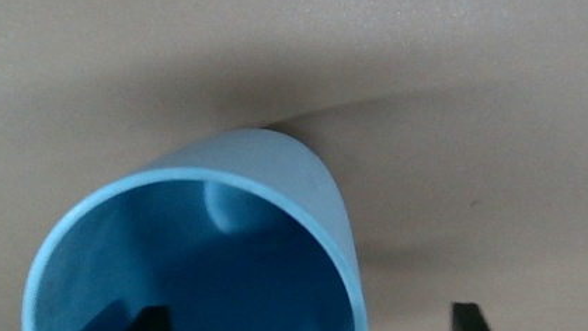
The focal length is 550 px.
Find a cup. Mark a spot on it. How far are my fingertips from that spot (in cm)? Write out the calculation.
Where the fingertips would meet: at (311, 320), depth ≈ 16.4 cm
Cup: at (229, 233), depth ≈ 22.9 cm
Forward = object depth − fingertip depth = 22.9 − 16.4 = 6.5 cm
Right of the fingertips ≈ -3.9 cm
Down from the fingertips ≈ -1.3 cm
Distance = √(forward² + right² + down²) = √(6.5² + (-3.9)² + (-1.3)²) = 7.7 cm
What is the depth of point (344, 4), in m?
0.214
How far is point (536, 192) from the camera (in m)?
0.228
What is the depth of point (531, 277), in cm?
23.5
